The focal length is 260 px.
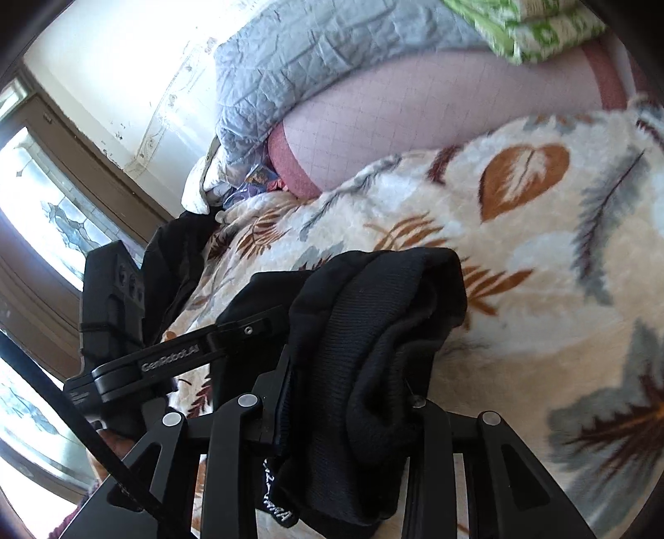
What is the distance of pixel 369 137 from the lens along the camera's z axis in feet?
1.245

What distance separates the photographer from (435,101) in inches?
11.43

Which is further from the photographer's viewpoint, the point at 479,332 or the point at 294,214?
the point at 294,214

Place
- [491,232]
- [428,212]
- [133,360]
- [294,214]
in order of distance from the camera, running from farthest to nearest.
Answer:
[294,214] > [428,212] > [491,232] > [133,360]

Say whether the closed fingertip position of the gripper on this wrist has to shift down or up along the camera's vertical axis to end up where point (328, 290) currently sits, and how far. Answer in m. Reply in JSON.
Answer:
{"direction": "up", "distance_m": 0.034}

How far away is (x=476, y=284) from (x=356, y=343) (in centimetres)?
13.0

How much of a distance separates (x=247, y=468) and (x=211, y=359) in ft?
0.254

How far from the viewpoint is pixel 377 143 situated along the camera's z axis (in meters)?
0.382

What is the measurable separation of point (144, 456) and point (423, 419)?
86 millimetres

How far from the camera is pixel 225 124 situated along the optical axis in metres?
0.437

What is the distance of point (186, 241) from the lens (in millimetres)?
638

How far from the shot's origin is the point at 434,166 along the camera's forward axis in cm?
30.2

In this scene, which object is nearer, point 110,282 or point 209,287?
point 110,282

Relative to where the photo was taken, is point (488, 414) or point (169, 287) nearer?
point (488, 414)

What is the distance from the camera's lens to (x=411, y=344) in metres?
0.093

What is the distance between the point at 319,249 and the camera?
34.7 centimetres

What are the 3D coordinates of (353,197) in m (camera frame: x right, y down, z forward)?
(0.039, -0.133, 0.370)

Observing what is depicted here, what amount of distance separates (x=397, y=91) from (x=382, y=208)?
21.3cm

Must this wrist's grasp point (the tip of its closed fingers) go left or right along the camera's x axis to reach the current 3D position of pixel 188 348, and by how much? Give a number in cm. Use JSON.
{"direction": "left", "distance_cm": 7.2}

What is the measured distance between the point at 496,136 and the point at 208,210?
69.5 centimetres

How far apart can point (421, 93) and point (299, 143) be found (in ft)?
0.822

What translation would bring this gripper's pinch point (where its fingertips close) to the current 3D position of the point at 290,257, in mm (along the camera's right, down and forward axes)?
(-57, -79, 256)

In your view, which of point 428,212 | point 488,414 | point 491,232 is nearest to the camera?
point 488,414

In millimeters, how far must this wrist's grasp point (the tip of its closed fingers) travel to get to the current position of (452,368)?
88

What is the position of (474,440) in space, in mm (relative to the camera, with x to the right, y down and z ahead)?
(47, 50, 61)

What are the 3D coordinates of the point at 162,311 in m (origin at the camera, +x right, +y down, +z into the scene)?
(-0.397, 0.064, 0.521)

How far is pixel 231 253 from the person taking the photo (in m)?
0.532
